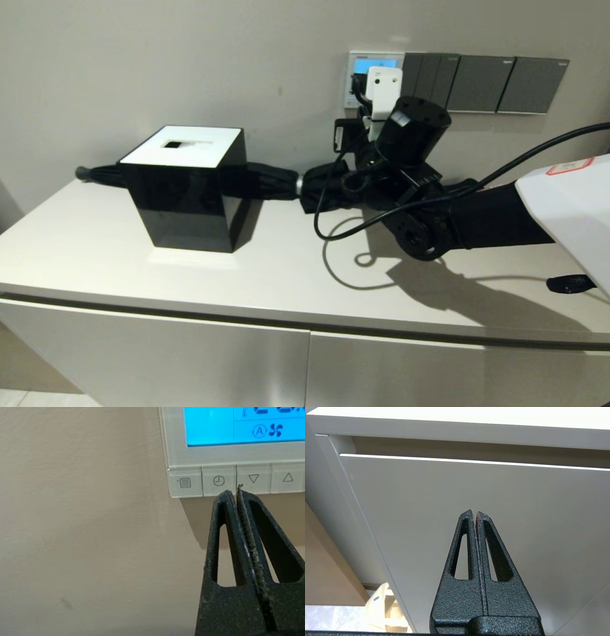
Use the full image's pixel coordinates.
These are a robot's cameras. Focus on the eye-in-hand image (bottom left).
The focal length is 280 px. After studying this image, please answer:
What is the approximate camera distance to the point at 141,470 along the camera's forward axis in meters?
0.14

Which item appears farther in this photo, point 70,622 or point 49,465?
point 70,622

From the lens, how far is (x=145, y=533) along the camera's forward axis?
0.537ft

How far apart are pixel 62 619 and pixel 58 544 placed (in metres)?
0.07

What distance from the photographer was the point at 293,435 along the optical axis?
10.7 centimetres

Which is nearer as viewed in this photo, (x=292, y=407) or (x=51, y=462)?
(x=292, y=407)

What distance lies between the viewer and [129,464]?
14.3cm

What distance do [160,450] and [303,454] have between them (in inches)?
2.59

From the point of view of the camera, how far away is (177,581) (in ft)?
0.59

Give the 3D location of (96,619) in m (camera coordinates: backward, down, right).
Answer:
(-0.208, 0.069, -0.038)

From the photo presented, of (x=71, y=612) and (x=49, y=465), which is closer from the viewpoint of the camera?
(x=49, y=465)

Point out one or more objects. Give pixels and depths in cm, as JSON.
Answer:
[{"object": "panel", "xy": [264, 456], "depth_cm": 11.3}]

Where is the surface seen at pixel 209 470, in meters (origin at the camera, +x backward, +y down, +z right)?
(-0.121, -0.023, 0.025)

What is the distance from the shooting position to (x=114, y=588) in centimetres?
19.0

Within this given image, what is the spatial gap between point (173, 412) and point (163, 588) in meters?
0.11

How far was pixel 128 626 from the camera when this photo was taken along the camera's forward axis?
0.682ft

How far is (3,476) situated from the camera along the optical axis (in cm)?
15.9

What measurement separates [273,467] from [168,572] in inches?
3.64
